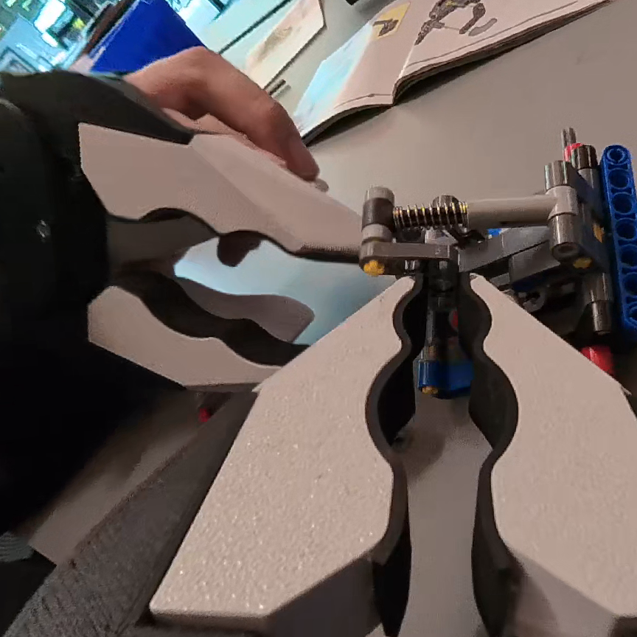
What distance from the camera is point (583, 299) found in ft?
0.448

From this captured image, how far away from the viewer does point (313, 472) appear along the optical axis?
0.267 feet

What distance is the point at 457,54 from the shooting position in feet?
0.965

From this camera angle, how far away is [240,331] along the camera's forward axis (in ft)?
0.642

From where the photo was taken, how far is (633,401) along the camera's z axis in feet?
0.276
